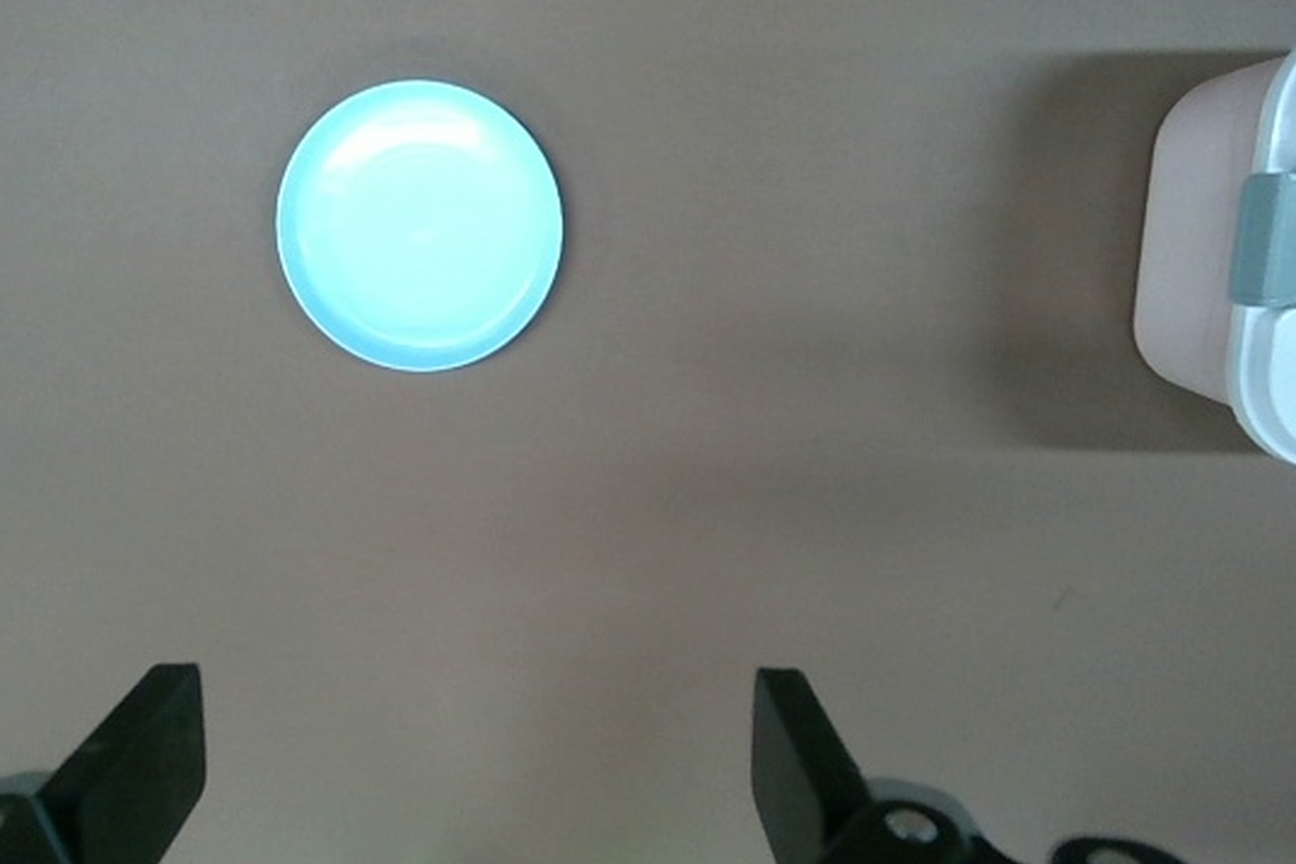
Prompt: Guess how far the blue plate at (421, 225) is from the lens.
a. 611 mm
b. 260 mm
c. 398 mm
d. 169 mm
Response: a

Prompt: Guess how far the box at (1232, 249) is from the lens.
a. 490 mm
b. 258 mm
c. 136 mm
Response: a

Prompt: Any idea how wide the blue plate at (421, 225) is?
a. 88 mm
b. 186 mm
c. 270 mm
d. 128 mm
Response: b

